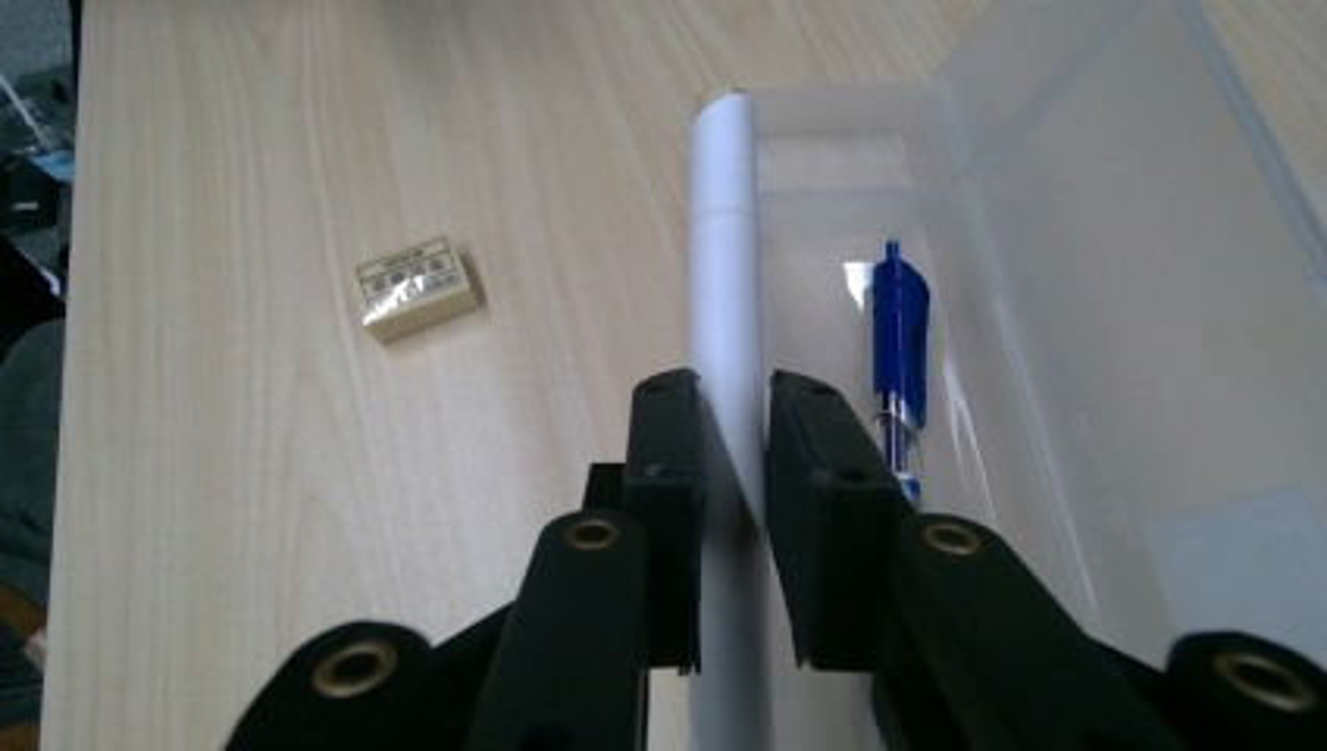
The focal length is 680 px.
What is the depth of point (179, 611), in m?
0.17
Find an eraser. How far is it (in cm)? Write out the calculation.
Position in the image: (411, 289)
Opposite edges: (361, 308), (463, 270)
Size in the image = √((463 - 361)² + (308 - 270)²) = 109 px
Physical size ≈ 3.1 cm
Distance from the camera = focal length · physical size / size in the image = 680 · 3.1 / 109 = 19.3 cm
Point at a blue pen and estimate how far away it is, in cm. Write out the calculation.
Position in the image: (899, 308)
Opposite edges: (874, 372), (924, 372)
Size in the image = 924 - 874 = 50 px
Physical size ≈ 1.4 cm
Distance from the camera = focal length · physical size / size in the image = 680 · 1.4 / 50 = 19.0 cm
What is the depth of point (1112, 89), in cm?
15.1
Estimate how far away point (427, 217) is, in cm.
22.3
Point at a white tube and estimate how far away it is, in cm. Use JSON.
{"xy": [730, 686], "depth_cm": 8.6}
